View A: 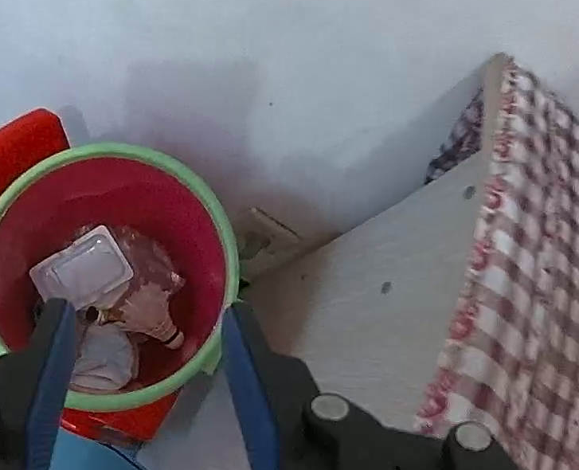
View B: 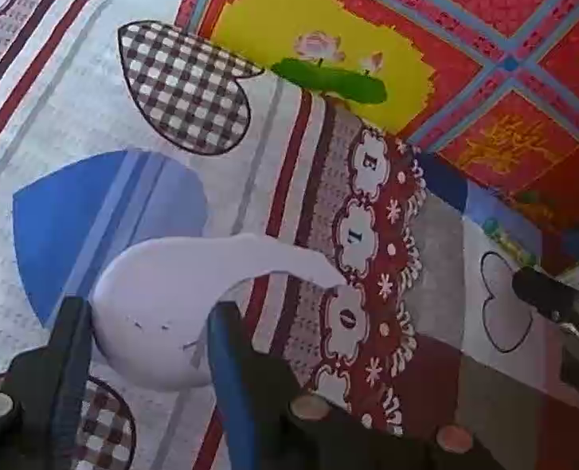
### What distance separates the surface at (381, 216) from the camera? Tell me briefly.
Roughly 9.1 inches from the viewpoint.

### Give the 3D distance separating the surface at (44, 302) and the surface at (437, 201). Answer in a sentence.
That's roughly 7.7 inches.

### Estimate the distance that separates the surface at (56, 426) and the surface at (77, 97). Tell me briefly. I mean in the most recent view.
approx 5.9 inches

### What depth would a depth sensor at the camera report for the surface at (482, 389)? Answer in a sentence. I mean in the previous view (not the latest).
It's 8.3 inches away.

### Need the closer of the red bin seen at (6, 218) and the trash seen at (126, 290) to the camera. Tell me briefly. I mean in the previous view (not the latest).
The red bin.

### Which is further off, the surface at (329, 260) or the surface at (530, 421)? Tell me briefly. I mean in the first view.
the surface at (329, 260)

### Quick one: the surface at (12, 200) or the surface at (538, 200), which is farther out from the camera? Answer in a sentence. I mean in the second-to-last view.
The surface at (12, 200) is more distant.

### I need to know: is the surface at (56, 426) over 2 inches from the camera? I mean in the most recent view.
yep

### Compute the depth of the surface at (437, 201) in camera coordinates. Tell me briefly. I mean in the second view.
9.9 inches, roughly.

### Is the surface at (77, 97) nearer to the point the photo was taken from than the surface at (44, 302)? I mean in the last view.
nope

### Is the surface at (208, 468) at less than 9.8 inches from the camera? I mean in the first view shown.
nope

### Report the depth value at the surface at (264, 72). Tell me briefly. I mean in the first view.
17.0 inches from the camera.

